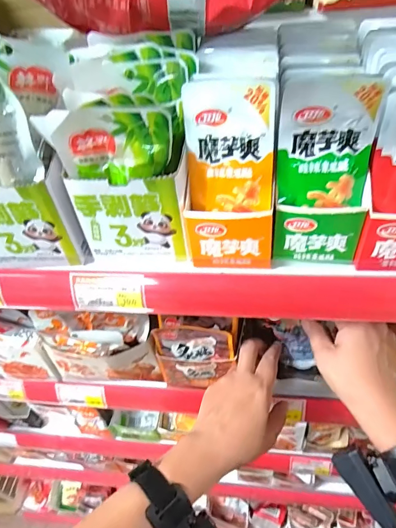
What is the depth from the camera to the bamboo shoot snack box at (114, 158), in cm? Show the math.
Edge pixels: (96, 33), (96, 259)
True span across the view ≈ 20.0 cm
Span in the image = 259 − 33 = 226 px
Focal length ≈ 370 px
Depth = focal length × true span ÷ span in the image = 370 × 20.0 ÷ 226 = 32.7 cm
